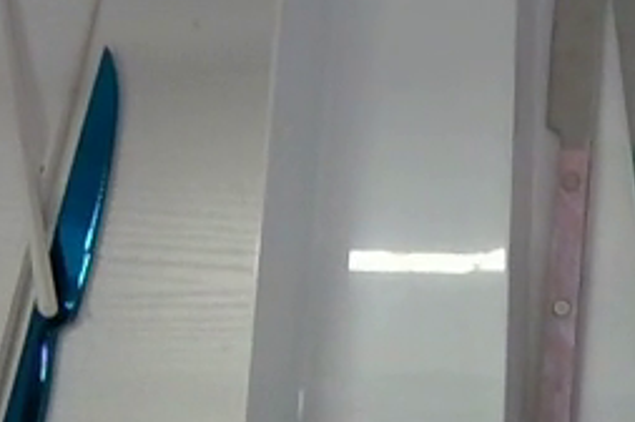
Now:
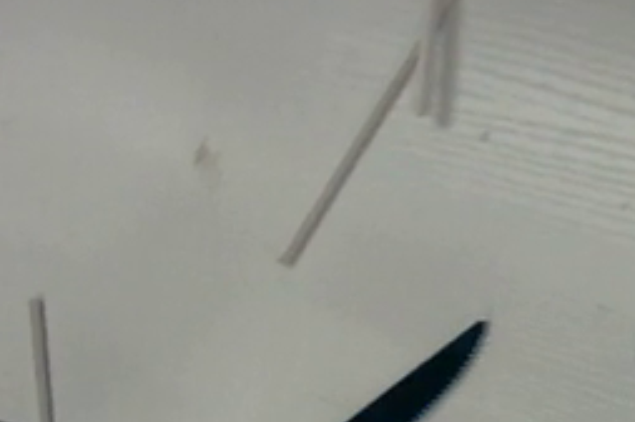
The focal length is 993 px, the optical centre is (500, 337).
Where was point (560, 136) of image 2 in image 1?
[155, 300]
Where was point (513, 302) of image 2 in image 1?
out of view
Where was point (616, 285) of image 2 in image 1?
[232, 419]
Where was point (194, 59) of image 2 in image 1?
out of view
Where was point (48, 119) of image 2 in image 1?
out of view
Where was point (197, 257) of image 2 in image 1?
out of view
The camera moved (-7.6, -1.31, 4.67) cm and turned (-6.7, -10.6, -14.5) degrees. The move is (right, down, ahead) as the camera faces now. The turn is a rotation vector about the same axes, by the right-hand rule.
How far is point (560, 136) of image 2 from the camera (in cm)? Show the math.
In image 1: (155, 300)
Lens distortion: small
Without the rotation = (155, 300) rotated by (6.7, 10.6, 14.5) degrees = (379, 127)
Disparity in x = 379 − 560 = -181 px
Pixels from centre = 379 − 500 = -121 px
Depth = (focal length × move right − pixels from centre × move ahead) / disparity = (993 × (-7.6) − (-121) × 4.67) / (-181) = (-7546.8 − (-565.07)) / (-181) = -6981.73 / (-181) = 38.6 cm
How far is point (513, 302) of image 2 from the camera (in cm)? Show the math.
In image 1: out of view, so can't triangulate
Estimated depth ≈ 38.5 cm
